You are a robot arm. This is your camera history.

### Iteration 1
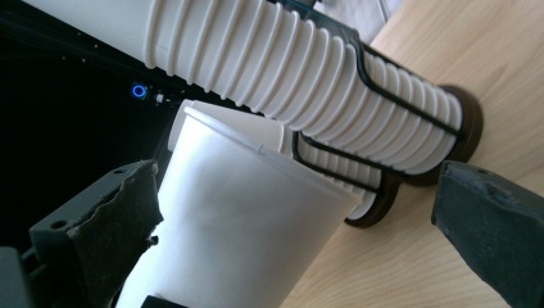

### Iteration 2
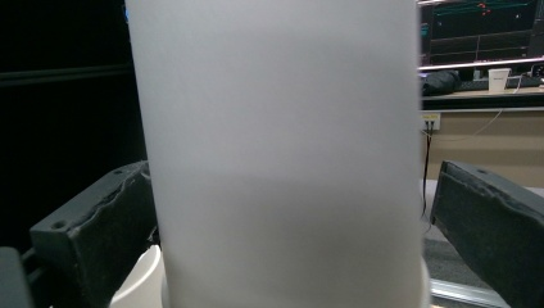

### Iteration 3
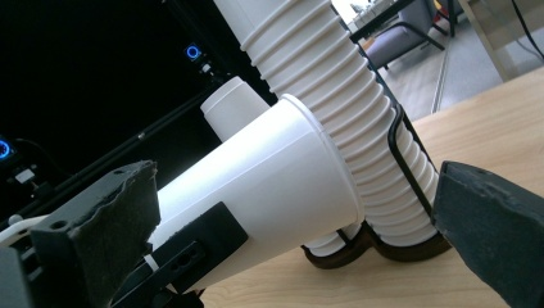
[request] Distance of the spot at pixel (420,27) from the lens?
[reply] 295.8 cm
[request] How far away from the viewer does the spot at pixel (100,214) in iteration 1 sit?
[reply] 6.1 cm
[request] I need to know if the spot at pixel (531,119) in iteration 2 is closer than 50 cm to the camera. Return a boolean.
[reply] False
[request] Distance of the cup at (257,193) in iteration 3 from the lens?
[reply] 13.6 cm
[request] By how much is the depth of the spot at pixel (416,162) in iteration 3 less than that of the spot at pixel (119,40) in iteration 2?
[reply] 86.8 cm
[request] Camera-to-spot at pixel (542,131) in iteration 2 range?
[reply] 114.5 cm
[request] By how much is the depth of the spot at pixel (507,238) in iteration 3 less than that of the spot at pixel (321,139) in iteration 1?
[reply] 18.8 cm
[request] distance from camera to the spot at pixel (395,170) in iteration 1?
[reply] 27.8 cm
